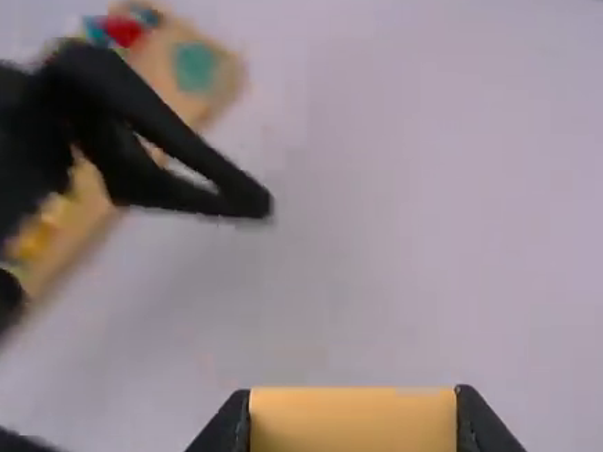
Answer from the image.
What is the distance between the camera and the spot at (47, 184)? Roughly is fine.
The spot at (47, 184) sits about 21 cm away.
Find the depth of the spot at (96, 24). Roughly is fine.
It's about 59 cm away.
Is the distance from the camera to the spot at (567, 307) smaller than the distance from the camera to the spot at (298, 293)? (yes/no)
Yes
